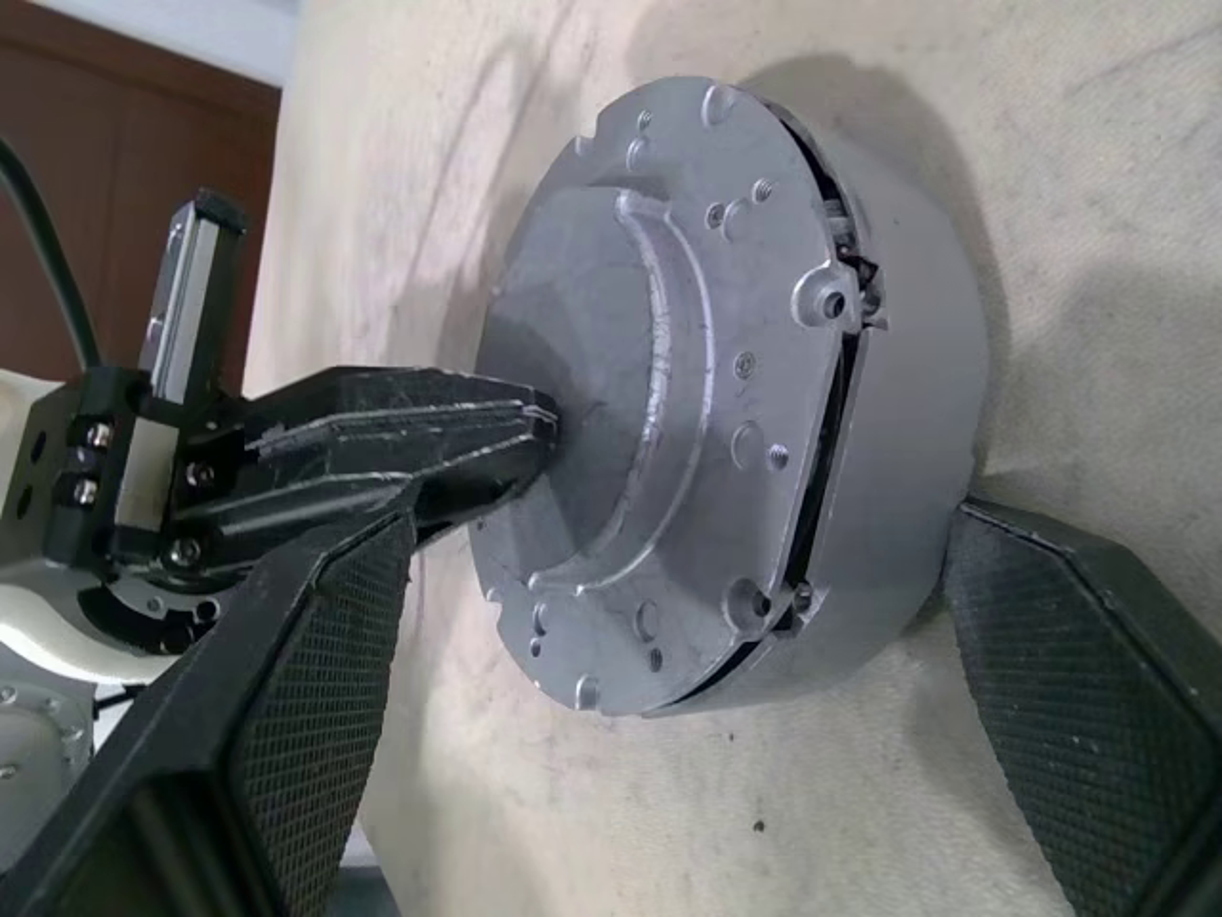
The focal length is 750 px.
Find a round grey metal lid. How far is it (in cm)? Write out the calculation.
Pixel: (676, 300)
Edges: (575, 705), (733, 89)
Span in the image = sqrt((733 - 575)**2 + (705 - 89)**2) = 636 px
Actual span ~ 8.9 cm
Depth = focal length * actual span / span in the image = 750 * 8.9 / 636 = 10.5 cm
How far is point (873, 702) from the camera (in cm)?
10.9
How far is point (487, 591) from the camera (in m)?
0.143
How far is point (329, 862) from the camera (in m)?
0.071
